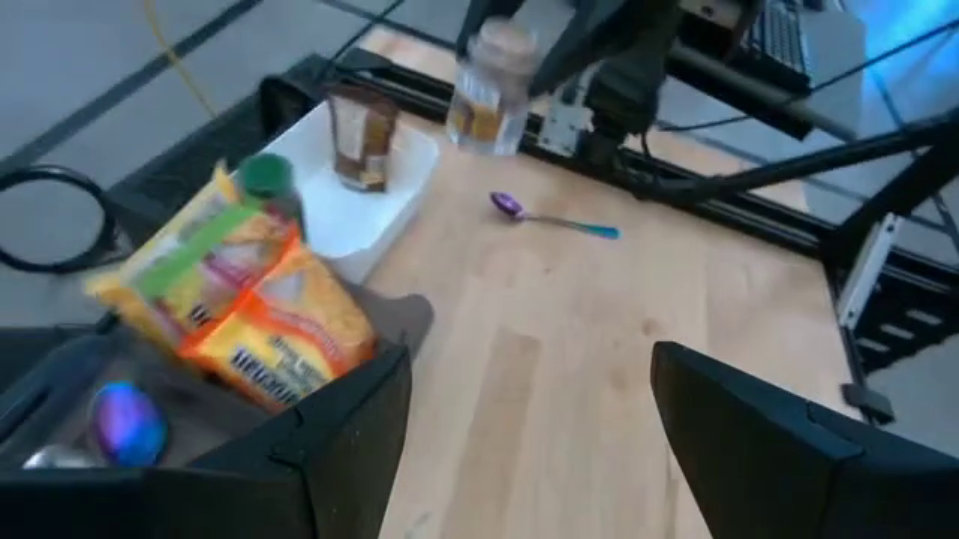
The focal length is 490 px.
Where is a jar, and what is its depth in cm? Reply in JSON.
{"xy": [487, 114], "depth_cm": 23.8}
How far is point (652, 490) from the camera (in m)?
0.43
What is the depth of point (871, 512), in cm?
5.3
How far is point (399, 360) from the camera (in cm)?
9.6
